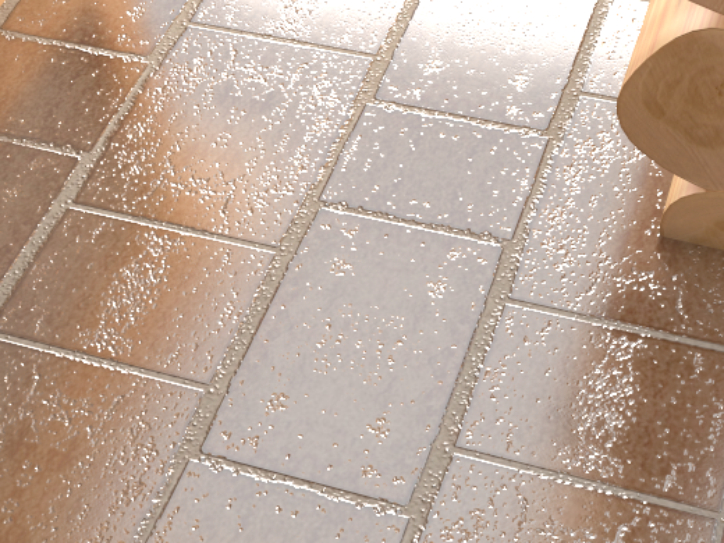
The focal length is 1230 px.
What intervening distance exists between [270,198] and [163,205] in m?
0.19

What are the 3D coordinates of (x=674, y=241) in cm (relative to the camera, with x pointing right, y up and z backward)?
(53, 5, -210)

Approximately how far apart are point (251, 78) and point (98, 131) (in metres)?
0.31

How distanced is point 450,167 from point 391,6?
48 cm

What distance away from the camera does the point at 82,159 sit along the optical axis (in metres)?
2.35

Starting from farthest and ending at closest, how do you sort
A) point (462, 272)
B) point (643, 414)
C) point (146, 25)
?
point (146, 25) → point (462, 272) → point (643, 414)

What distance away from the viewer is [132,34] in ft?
8.43

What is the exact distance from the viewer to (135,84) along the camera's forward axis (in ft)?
8.11

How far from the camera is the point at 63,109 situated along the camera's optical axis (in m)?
2.44

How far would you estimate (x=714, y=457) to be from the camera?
5.98ft

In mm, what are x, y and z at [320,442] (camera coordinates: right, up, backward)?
(-63, -264, -1905)

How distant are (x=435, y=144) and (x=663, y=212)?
0.45 metres

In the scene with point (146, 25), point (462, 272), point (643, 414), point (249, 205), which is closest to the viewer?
point (643, 414)

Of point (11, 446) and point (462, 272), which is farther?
point (462, 272)

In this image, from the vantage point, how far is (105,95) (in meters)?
2.46

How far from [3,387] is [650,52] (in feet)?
3.78

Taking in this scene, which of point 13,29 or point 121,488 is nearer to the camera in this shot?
point 121,488

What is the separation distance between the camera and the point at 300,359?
201 centimetres

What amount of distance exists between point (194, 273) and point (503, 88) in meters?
0.70

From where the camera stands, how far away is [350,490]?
1.84m

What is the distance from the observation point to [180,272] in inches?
84.7

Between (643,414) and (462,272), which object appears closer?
(643,414)

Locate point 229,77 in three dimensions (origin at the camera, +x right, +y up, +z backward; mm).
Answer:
(-259, 379, -2461)
